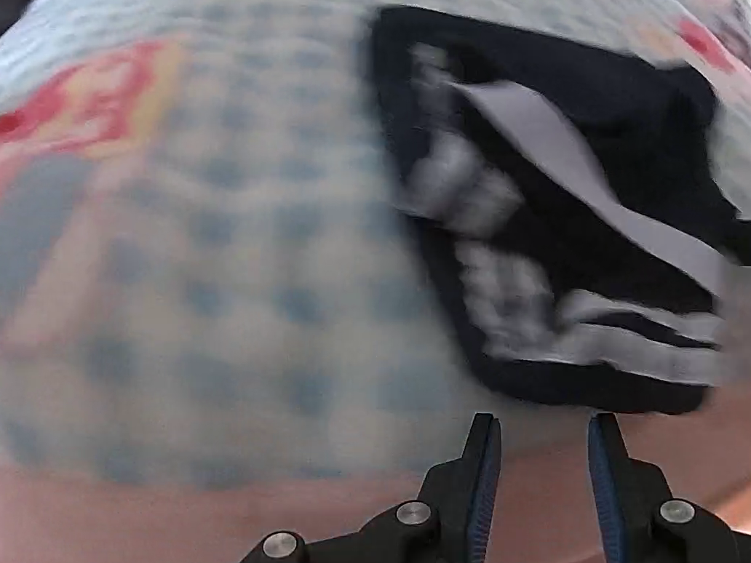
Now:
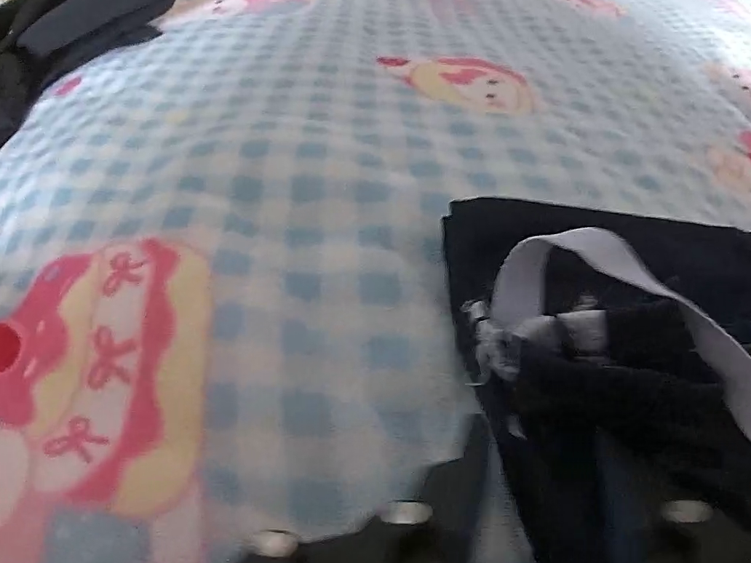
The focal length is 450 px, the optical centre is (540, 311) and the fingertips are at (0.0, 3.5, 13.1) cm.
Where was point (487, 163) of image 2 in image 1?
[417, 0]
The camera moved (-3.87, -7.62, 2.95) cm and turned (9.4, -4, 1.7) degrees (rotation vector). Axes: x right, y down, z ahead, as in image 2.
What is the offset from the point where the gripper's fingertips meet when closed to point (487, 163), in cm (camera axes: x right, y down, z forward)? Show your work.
In image 1: (417, 0)
Lens distortion: too large to triangulate
Depth by eye ≈ 24.1 cm
Right of the camera ≈ -2.9 cm
Down from the camera ≈ -8.3 cm
From the fingertips = (right, down, depth) − fingertips = (-2.9, -8.3, 24.1) − (0.0, 3.5, 13.1) = (-2.9, -11.8, 11.0) cm
Between the fingers? no
